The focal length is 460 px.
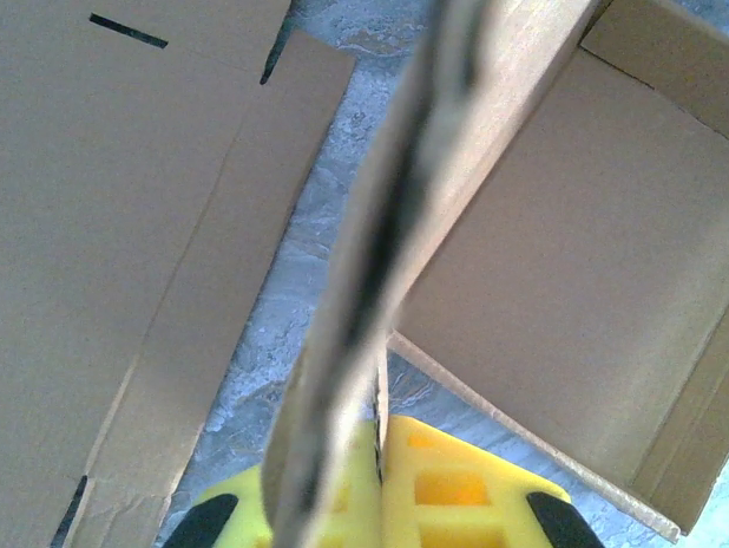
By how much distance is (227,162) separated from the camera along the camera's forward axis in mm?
222

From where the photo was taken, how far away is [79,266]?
211mm

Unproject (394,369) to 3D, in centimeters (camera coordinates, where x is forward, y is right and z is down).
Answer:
(22.1, 1.4, 4.5)

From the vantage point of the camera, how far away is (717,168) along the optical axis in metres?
0.24

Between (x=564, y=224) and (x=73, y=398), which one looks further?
(x=564, y=224)

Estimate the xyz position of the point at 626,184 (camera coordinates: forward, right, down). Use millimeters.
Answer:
(240, 138, -47)

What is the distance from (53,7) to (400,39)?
0.566 ft

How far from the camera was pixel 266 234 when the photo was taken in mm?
223

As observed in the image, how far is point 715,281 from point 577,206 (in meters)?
0.08

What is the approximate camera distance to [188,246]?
0.709 ft

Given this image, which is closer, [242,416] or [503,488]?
[503,488]

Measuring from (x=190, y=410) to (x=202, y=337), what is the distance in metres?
0.03

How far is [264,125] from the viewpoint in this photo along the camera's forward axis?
22.6cm

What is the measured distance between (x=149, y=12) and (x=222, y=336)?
6.38 inches

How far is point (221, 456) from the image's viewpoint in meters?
0.21

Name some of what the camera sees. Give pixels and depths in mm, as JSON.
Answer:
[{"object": "box floor", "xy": [580, 284], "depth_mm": 231}, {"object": "flat cardboard sheet", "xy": [107, 223], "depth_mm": 214}]

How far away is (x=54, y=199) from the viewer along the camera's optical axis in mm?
215

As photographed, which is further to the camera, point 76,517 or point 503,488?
point 76,517
